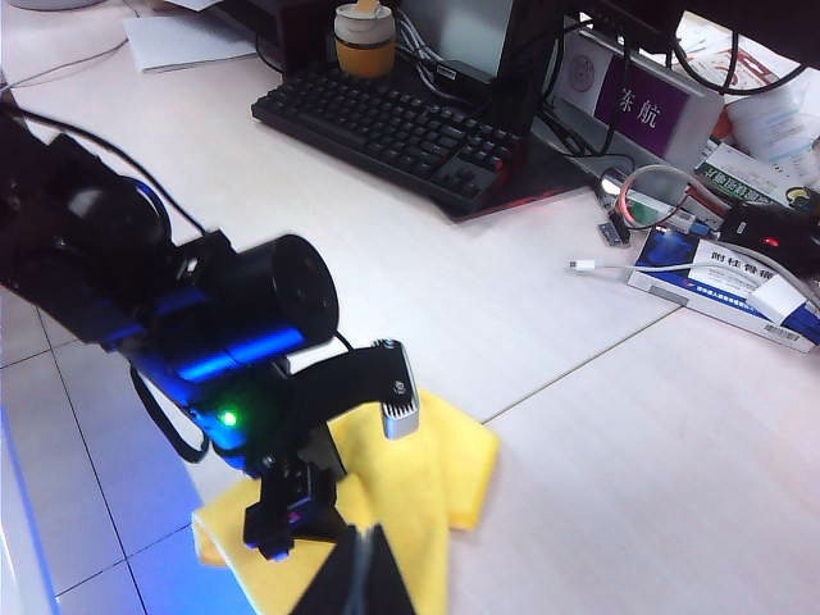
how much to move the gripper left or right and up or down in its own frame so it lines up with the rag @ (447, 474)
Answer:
right: 2.7 centimetres / down: 26.6 centimetres
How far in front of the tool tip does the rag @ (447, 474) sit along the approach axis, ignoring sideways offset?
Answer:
25.5 centimetres
